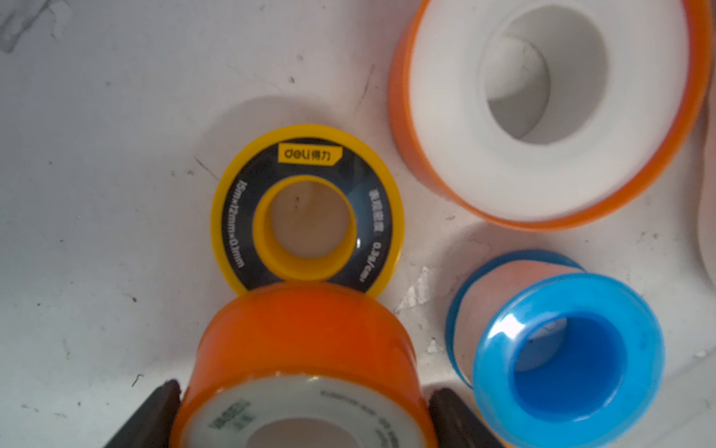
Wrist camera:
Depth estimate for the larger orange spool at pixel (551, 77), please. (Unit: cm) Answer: ~11.2 centimeters
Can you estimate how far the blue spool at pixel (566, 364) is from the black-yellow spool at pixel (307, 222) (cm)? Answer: ~9.8 centimeters
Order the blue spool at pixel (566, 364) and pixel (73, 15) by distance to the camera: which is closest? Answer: pixel (73, 15)
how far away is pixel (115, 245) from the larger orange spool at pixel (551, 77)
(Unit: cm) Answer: ~15.1 centimeters
